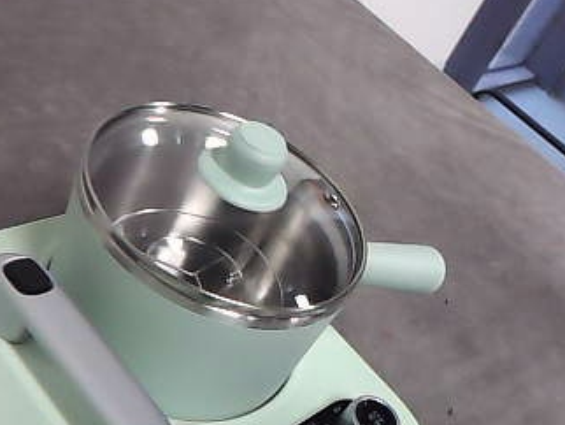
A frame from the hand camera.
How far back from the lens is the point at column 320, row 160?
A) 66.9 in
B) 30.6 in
B) 30.6 in

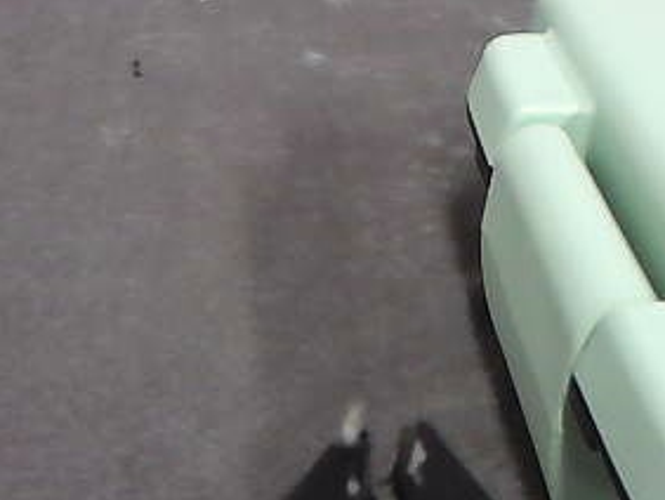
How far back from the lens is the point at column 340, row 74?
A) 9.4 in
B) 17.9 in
B) 17.9 in

